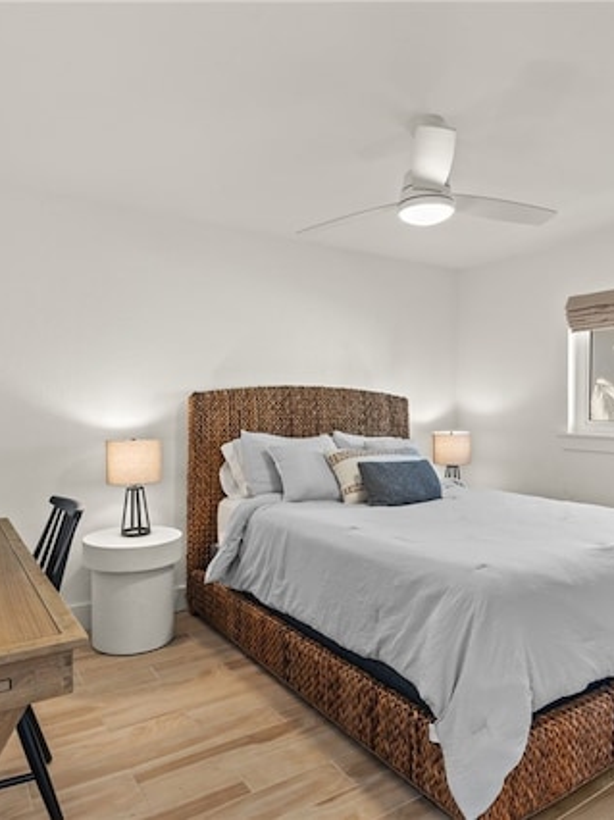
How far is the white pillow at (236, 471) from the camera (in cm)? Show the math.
Endpoints: (226, 442), (236, 497)
Real size ≈ 35.2 cm
Apparent size = sqrt((236 - 226)^2 + (497 - 442)^2) = 56 px
Focal length ≈ 610 px
Distance = focal length * real size / apparent size = 610 * 35.2 / 56 = 383.4 cm
